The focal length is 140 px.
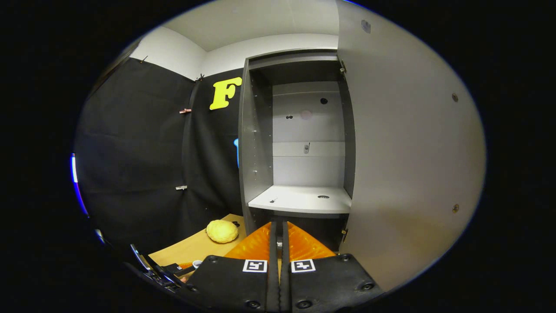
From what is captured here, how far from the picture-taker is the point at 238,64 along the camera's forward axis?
2.701 ft

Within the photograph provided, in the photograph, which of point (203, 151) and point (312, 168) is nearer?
point (312, 168)

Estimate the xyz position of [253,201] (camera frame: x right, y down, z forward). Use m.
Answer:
(-0.084, 0.153, 0.424)

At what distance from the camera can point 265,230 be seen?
0.125 m

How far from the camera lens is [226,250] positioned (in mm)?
461

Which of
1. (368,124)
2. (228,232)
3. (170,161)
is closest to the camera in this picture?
(368,124)

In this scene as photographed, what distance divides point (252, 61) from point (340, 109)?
1.431ft

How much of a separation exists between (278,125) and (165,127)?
842 mm

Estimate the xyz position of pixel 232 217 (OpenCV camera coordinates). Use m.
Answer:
(-0.307, 0.430, 0.804)

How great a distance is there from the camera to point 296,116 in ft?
1.959

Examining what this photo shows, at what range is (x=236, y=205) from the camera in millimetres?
853

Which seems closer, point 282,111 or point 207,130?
point 282,111

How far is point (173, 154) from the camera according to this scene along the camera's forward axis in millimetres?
778

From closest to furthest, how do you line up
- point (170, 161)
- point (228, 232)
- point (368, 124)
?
point (368, 124) → point (228, 232) → point (170, 161)

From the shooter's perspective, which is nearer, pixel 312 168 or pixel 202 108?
pixel 312 168

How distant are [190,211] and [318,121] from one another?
112.8cm

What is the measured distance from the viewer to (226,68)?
2.760 ft

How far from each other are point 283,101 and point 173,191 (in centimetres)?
98.8

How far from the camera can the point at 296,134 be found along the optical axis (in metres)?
0.605

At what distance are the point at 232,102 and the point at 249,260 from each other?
946 millimetres

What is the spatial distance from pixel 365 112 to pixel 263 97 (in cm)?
40.5

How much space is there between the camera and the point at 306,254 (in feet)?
0.261

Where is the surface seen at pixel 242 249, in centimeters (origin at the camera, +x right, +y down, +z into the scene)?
(-3.0, 8.3, 8.8)
